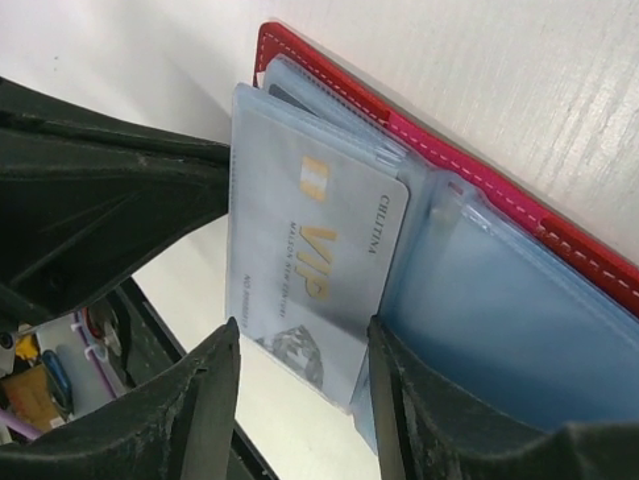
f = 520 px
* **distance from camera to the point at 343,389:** 6.6in.
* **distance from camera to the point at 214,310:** 10.0in.
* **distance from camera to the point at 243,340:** 9.3in.
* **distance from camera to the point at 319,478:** 8.6in.
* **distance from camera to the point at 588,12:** 3.5in.
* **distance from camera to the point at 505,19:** 4.0in.
